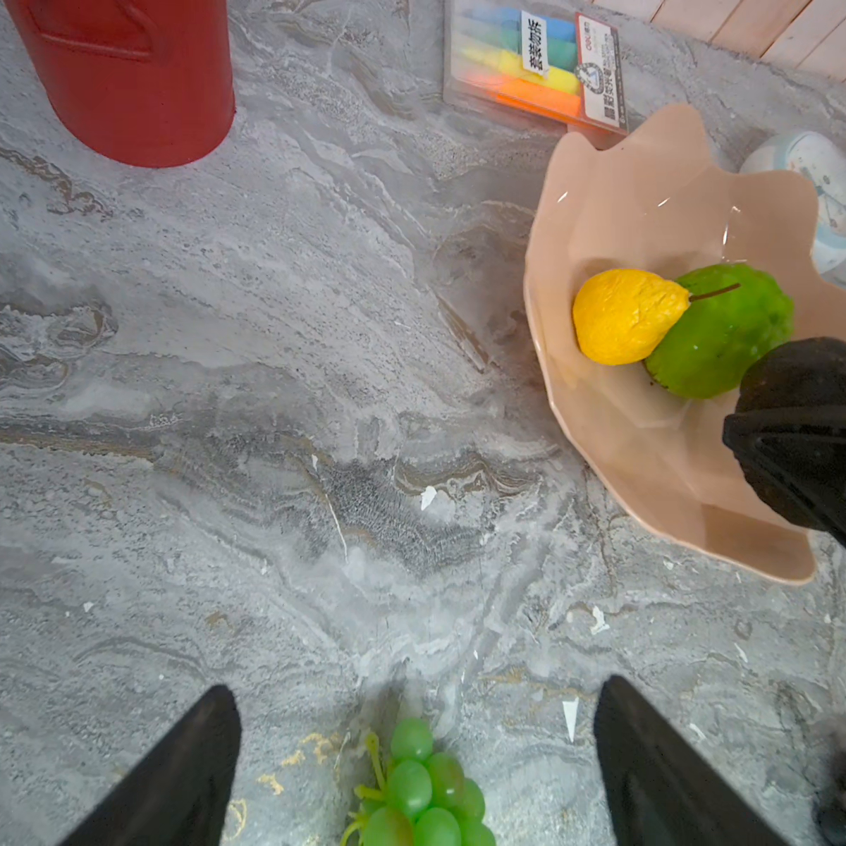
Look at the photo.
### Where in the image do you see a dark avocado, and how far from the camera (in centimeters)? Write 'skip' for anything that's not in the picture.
(811, 381), 20.7 cm

